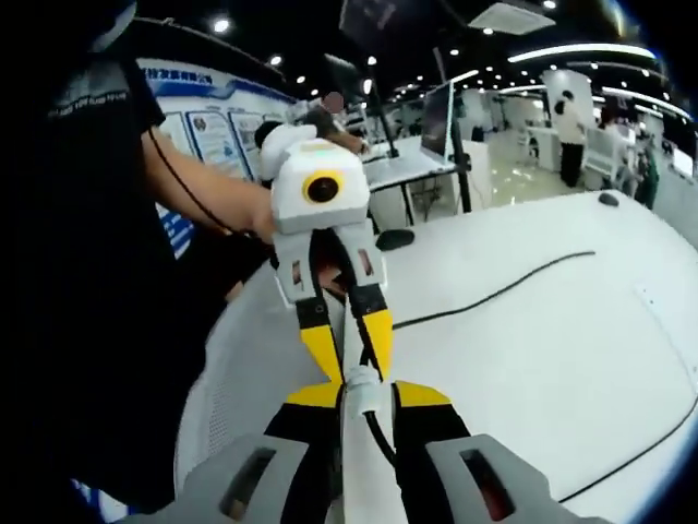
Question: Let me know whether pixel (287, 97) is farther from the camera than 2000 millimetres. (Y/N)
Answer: Y

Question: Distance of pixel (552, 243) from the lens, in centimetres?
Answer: Approximately 39.1 centimetres.

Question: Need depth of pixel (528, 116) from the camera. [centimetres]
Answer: Approximately 307.9 centimetres.

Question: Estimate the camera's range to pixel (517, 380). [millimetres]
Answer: Roughly 218 millimetres from the viewpoint.

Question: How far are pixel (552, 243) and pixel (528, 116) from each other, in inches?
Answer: Around 208.1 inches, point to point.

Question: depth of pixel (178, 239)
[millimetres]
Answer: 1157 millimetres.

